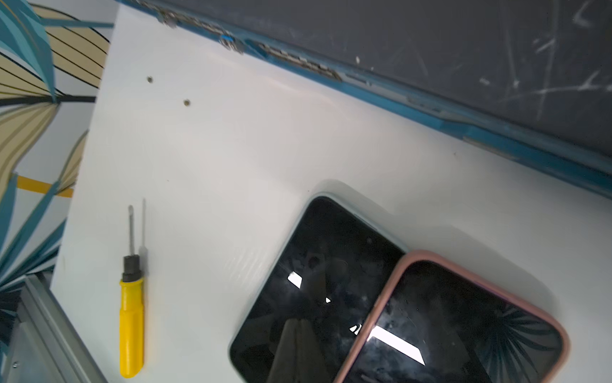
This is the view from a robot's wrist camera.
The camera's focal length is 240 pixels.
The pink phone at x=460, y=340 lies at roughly 12.4 cm from the camera.
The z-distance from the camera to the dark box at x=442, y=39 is 9.8 cm.
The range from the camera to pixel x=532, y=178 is 12.1 cm.
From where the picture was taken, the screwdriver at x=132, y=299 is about 22.5 cm away.
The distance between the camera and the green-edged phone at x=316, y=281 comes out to 15.4 cm.
